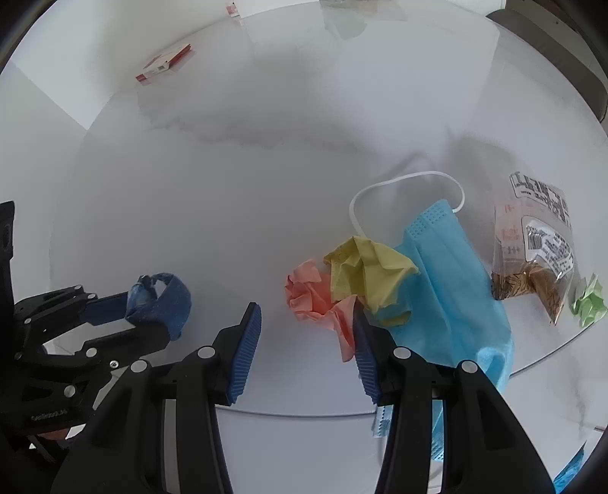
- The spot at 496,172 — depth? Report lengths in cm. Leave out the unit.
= 12.6
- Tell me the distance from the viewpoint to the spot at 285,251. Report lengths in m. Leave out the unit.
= 0.142
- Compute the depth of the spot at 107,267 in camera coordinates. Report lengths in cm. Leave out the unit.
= 17.5
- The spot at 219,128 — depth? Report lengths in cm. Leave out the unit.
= 18.7
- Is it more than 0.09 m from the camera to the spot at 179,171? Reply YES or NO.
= YES.
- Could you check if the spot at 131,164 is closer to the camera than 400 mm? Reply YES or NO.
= YES.
